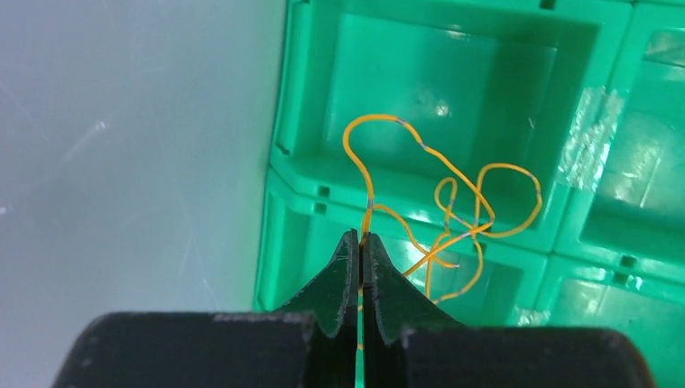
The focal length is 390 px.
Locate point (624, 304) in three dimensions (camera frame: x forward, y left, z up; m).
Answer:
(0.260, -0.197, -0.078)

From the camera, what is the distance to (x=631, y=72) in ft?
0.544

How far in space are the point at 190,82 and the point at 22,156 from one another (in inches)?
3.06

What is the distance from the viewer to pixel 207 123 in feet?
0.656

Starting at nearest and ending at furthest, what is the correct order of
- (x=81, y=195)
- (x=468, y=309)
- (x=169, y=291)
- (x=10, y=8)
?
1. (x=10, y=8)
2. (x=81, y=195)
3. (x=169, y=291)
4. (x=468, y=309)

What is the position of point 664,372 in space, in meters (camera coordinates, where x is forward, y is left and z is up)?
(0.261, -0.229, -0.127)

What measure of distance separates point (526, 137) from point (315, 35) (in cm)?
15.3

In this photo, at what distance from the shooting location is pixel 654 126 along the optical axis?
23.1 centimetres

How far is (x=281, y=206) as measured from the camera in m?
0.268

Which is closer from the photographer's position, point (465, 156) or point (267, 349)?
point (267, 349)

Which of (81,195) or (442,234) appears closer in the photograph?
(81,195)

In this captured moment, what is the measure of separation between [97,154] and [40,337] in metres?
0.065

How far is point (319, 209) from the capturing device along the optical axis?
0.222m

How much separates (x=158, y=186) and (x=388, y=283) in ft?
0.417

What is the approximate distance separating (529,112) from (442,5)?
102mm

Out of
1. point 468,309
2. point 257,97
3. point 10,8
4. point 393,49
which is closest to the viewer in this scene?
point 10,8

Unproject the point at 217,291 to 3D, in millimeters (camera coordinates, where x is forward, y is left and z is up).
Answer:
(250, 78, -62)

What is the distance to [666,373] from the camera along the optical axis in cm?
26.1

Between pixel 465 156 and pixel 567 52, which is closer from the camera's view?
pixel 567 52

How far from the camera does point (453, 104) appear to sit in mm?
263

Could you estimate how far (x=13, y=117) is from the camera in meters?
0.114

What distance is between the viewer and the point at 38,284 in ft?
0.437

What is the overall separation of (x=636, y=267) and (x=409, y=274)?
14.8 cm
